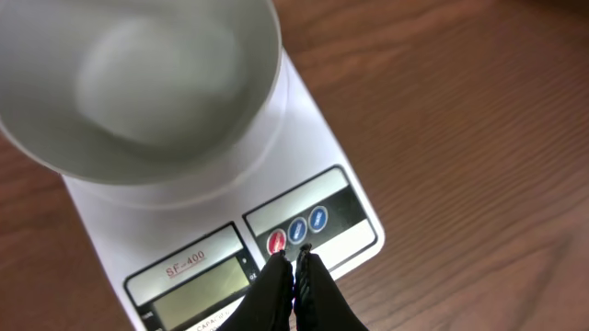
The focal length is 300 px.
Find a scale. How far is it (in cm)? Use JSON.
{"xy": [187, 233], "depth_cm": 17.0}
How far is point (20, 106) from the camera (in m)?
0.12
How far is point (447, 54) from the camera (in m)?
0.24
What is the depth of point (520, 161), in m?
0.23
